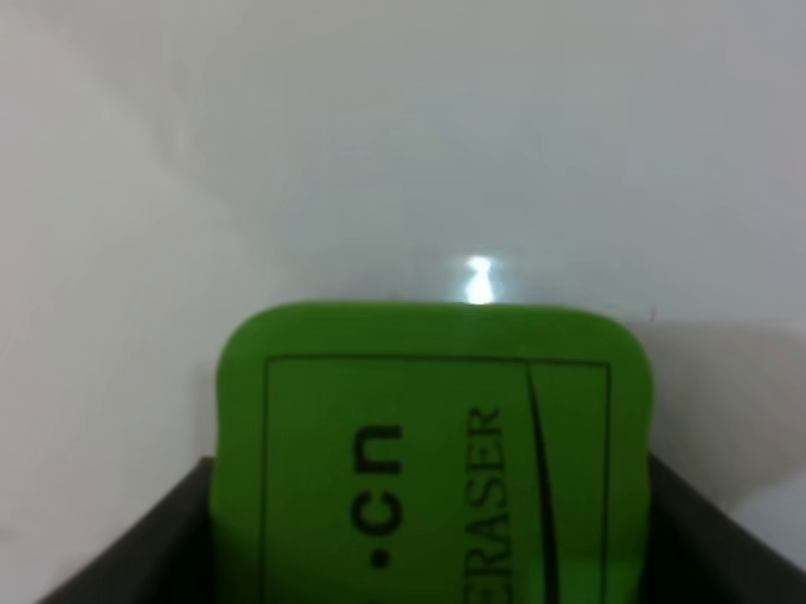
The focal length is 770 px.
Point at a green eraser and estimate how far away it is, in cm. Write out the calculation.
Location: (423, 453)
Edges: (218, 453), (646, 453)
Size in pixels = 646 − 218 = 428 px
Physical size ≈ 5.2 cm
Distance from the camera = focal length × physical size ÷ size in pixels = 770 × 5.2 ÷ 428 = 9.4 cm
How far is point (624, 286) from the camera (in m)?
0.121
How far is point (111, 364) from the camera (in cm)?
12.5
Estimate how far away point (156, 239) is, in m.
0.124
